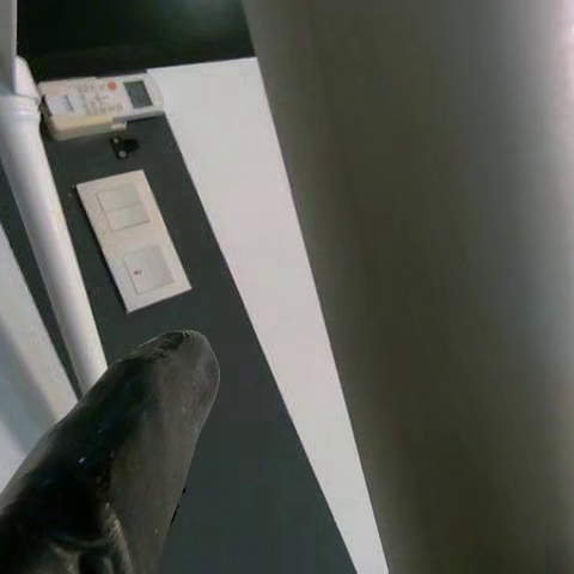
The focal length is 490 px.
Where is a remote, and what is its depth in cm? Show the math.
Pixel: (95, 101)
Edges: (99, 78), (105, 132)
Span in pixels = sqrt((105 - 99)^2 + (132 - 78)^2) = 54 px
Physical span ≈ 6.5 cm
Distance from the camera = focal length * physical span / span in pixels = 490 * 6.5 / 54 = 59.0 cm
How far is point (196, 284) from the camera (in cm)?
57.5
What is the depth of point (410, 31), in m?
0.06
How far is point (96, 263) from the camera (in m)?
0.53
